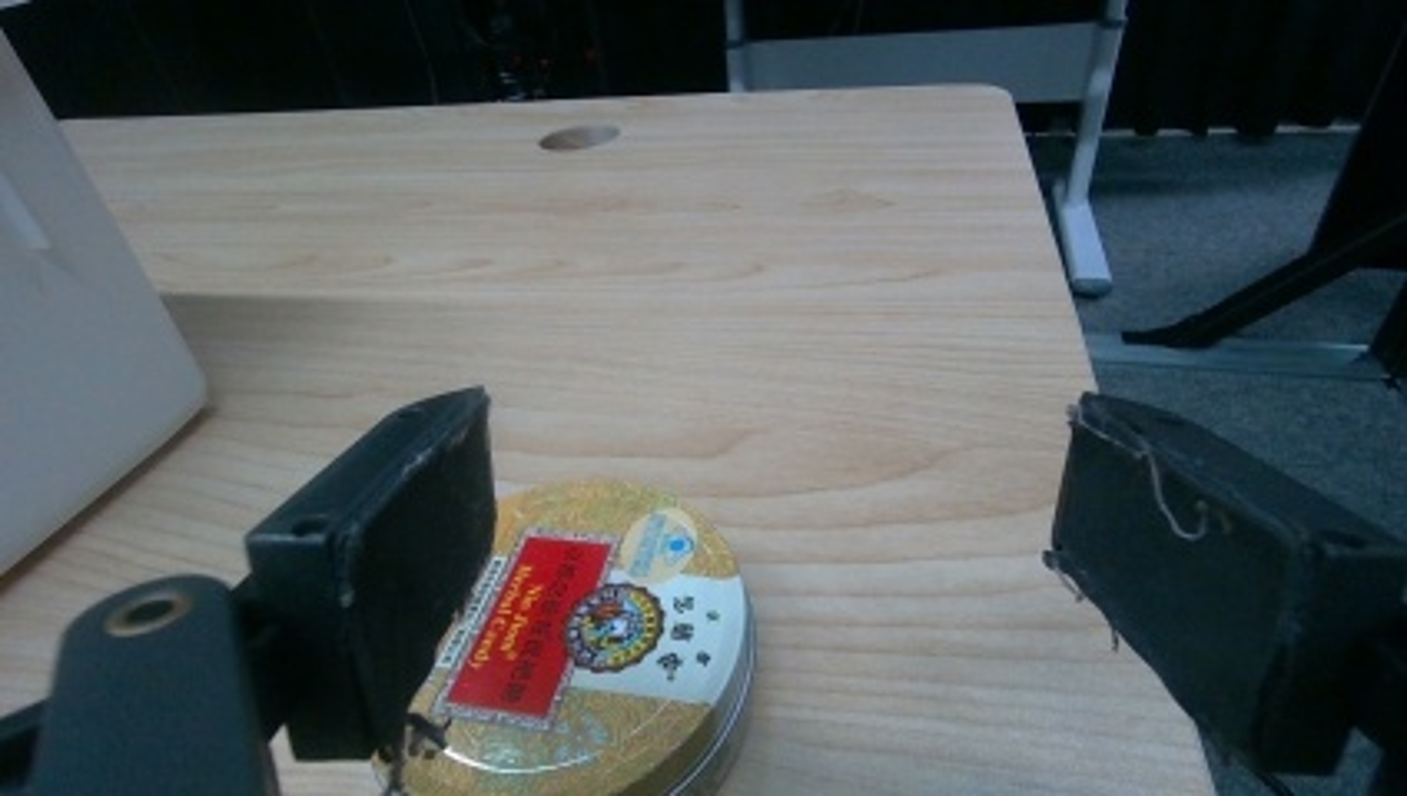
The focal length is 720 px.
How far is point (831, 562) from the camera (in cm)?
16.4
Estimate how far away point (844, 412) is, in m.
0.20
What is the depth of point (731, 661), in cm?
12.0
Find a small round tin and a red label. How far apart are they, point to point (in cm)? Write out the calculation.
Small round tin: at (582, 694), depth ≈ 11.8 cm
Red label: at (509, 674), depth ≈ 12.2 cm
Offset in the image plane ≈ 1.3 cm
Depth offset = 12.2 - 11.8 = 0.4 cm
Total distance = √(offset in the image plane² + depth offset²) = √(1.3² + 0.4²) = 1.4 cm
